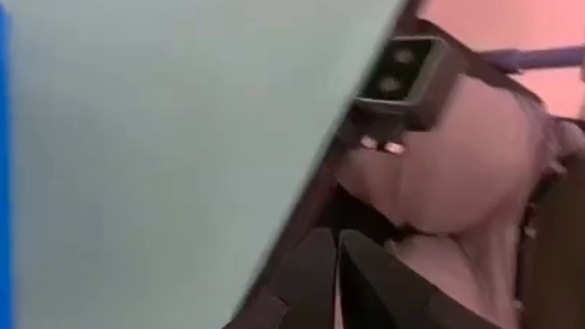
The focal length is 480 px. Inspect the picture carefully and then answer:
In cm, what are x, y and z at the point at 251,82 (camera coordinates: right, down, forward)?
(-2.2, -4.3, 25.2)

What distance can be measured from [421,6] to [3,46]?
0.240 meters

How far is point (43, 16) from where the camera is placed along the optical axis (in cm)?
19.8

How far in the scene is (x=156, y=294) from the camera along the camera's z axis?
0.242m

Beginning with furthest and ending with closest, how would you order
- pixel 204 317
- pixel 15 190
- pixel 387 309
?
pixel 204 317 → pixel 15 190 → pixel 387 309

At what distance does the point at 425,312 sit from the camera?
67 mm

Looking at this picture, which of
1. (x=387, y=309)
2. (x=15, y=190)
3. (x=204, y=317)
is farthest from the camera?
(x=204, y=317)

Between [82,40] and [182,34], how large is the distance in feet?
0.149

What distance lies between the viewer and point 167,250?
242 millimetres

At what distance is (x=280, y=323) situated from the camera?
0.207 feet

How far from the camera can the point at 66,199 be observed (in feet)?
0.699

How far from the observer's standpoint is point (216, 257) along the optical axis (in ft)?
0.844

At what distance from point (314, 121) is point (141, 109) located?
0.099m

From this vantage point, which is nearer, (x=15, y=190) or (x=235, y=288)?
(x=15, y=190)

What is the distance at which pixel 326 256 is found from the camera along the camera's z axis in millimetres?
89

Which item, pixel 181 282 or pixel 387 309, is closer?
pixel 387 309

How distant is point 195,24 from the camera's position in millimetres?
232

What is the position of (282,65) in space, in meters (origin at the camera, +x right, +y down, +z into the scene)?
(-0.006, -0.054, 0.260)

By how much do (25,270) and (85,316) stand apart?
3.6 cm

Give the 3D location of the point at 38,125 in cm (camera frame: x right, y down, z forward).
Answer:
(-10.9, -1.7, 20.3)

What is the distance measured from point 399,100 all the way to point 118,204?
0.151 m

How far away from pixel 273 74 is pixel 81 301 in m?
0.149
